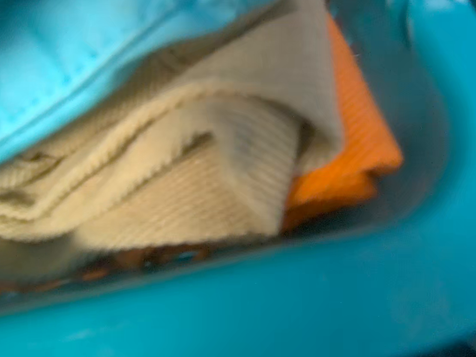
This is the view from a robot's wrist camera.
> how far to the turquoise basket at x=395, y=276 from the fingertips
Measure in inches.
It's 2.4 in.
